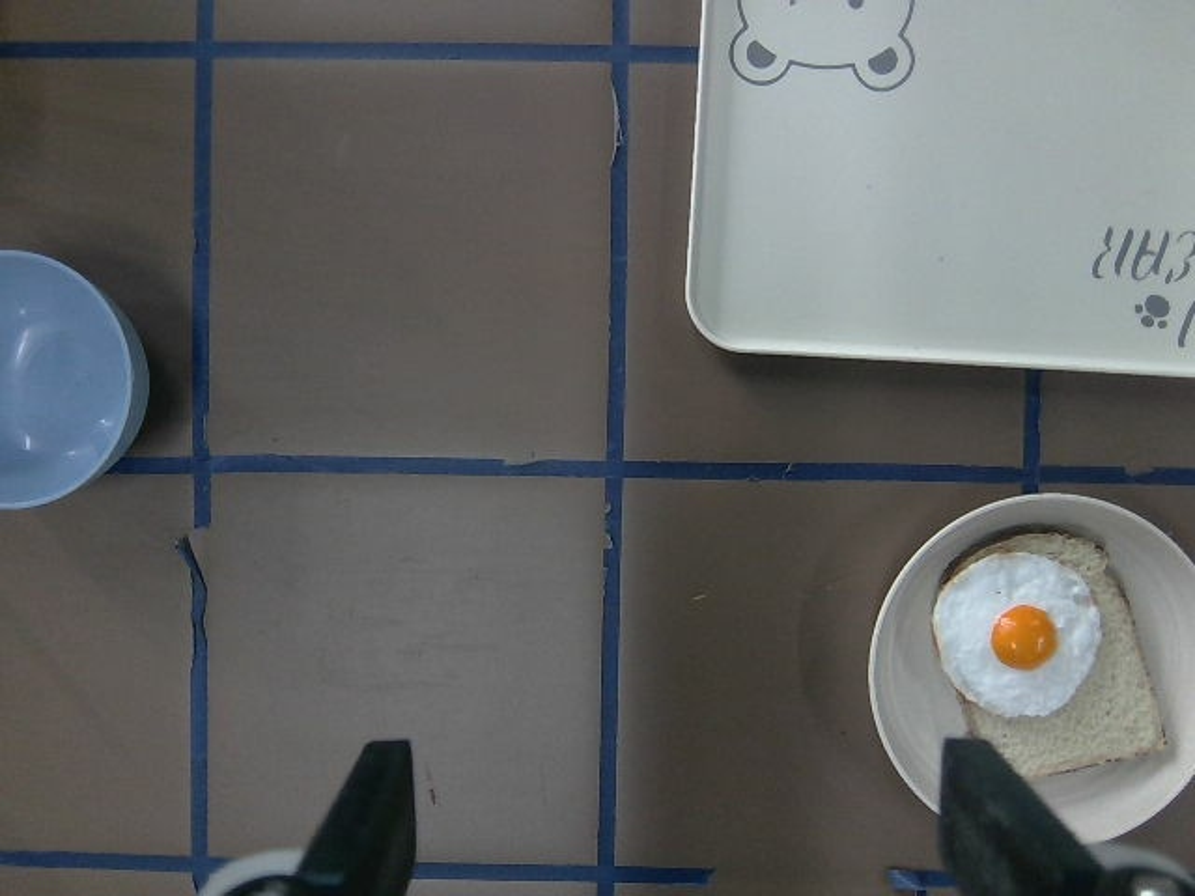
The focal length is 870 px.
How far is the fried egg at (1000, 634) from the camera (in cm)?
47.7
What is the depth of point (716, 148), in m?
0.496
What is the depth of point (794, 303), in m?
0.498
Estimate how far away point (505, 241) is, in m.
0.501
